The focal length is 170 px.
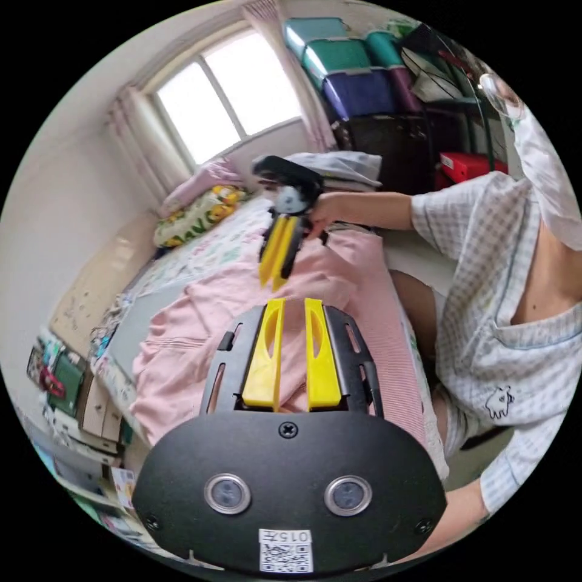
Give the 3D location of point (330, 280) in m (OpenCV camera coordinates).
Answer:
(0.127, -0.050, 0.556)

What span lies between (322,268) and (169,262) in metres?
2.34

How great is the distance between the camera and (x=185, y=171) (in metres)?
2.35

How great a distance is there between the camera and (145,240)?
106.76 inches

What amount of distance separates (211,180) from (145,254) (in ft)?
7.37

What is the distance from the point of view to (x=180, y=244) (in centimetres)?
236.6

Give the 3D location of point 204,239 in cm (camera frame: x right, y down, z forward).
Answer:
(-109.4, -69.9, 186.5)

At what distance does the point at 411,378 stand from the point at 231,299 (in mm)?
700

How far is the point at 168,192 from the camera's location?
8.180 feet

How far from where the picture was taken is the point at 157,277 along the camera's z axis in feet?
5.95

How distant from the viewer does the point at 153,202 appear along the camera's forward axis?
2608 millimetres

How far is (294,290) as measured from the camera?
558 mm

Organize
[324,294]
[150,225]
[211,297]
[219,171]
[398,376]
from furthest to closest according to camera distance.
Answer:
[150,225] → [219,171] → [211,297] → [324,294] → [398,376]

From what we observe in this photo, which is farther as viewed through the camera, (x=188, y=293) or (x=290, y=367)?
(x=188, y=293)

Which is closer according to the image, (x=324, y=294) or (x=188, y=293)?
(x=324, y=294)

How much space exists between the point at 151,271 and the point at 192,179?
1624 millimetres

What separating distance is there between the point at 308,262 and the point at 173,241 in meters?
2.75

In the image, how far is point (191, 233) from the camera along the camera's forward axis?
7.183 ft

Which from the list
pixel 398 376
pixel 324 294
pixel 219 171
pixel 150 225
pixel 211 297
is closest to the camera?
pixel 398 376

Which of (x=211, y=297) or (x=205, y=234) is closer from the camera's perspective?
(x=211, y=297)

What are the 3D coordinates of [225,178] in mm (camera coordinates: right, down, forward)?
(-1022, -1777, 2095)

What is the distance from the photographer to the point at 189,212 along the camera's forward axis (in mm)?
2090

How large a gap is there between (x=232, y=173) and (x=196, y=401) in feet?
9.74
